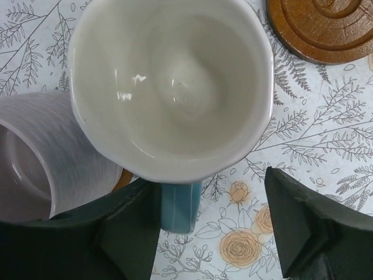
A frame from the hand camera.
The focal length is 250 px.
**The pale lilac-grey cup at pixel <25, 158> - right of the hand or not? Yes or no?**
no

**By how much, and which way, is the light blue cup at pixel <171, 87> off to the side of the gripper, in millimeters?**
20 mm to the left

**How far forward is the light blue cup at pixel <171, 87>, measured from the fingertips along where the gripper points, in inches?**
0.4 in

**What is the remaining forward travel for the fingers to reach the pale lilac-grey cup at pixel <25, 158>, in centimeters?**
4.6 cm

